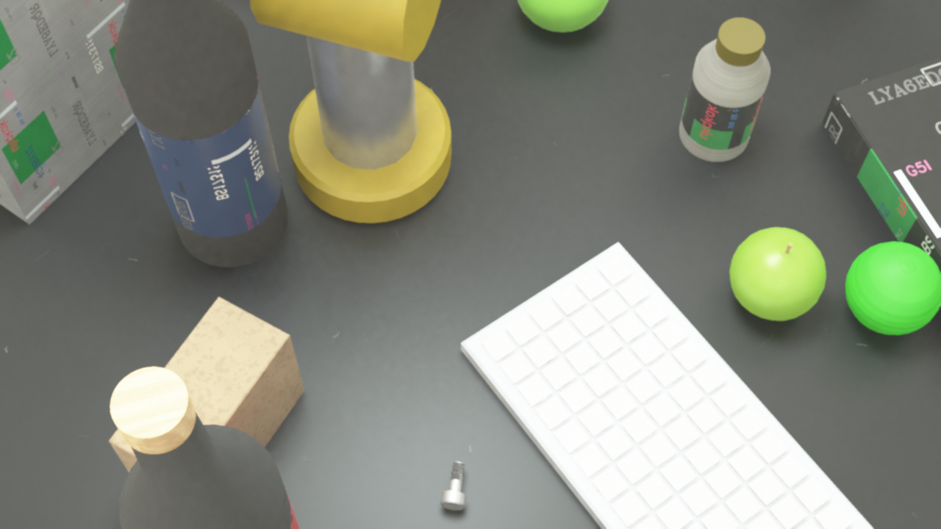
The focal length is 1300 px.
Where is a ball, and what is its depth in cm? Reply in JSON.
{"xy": [894, 288], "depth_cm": 81.3}
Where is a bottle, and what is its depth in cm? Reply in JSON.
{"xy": [725, 92], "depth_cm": 85.8}
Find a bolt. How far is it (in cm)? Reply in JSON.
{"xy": [454, 492], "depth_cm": 78.8}
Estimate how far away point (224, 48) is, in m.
0.718
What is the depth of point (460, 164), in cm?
92.3
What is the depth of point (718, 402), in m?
0.816
